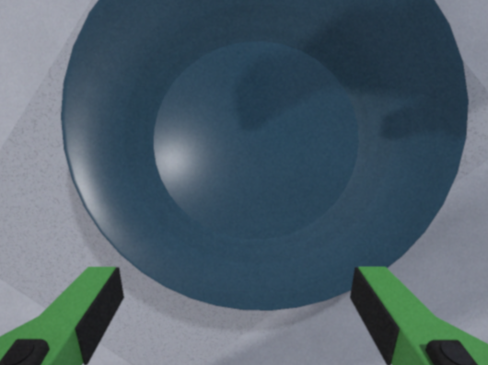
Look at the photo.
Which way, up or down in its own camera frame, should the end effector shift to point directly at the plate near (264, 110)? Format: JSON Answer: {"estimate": "up"}
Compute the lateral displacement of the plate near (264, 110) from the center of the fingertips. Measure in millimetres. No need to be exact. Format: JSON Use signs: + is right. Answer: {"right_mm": 18}
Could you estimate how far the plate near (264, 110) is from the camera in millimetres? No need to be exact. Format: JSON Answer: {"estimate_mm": 158}
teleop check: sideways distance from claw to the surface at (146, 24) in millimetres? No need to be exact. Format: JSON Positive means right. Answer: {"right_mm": -51}
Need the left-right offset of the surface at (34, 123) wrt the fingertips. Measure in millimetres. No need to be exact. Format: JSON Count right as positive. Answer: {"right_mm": -146}
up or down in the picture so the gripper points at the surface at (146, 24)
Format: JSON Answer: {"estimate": "up"}
